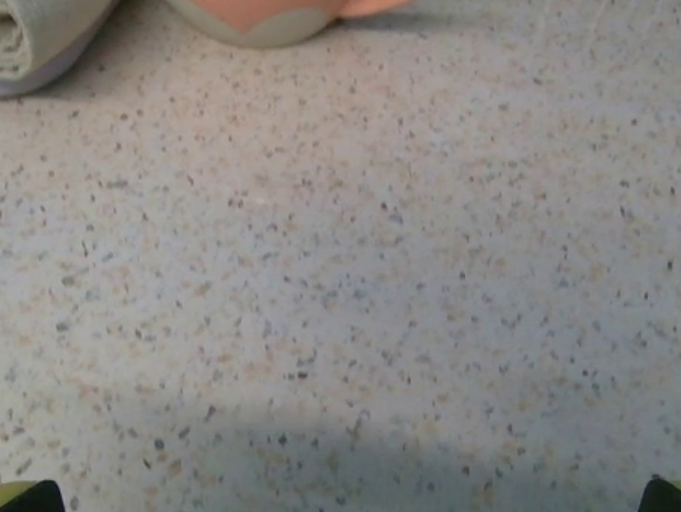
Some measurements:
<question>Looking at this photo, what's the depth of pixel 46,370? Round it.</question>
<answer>17 cm</answer>
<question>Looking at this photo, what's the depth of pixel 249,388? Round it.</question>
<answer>17 cm</answer>
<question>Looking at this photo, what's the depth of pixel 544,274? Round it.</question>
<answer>20 cm</answer>
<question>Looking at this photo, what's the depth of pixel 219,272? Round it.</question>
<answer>19 cm</answer>
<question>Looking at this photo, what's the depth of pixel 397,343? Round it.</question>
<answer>18 cm</answer>
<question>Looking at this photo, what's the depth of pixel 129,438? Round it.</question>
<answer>16 cm</answer>
